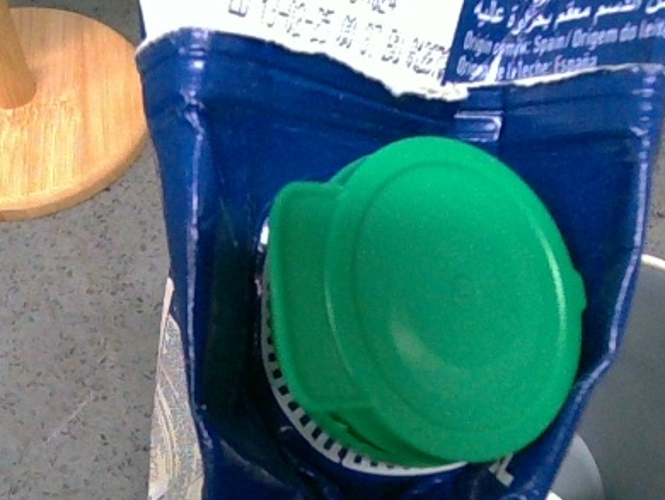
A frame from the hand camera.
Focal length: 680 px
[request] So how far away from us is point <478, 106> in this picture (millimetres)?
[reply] 76 mm.
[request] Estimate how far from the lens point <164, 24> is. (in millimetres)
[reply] 65 mm.
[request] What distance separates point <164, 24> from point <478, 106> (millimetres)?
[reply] 34 mm.
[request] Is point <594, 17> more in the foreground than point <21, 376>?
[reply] Yes.
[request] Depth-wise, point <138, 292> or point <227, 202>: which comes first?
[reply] Point <227, 202>.
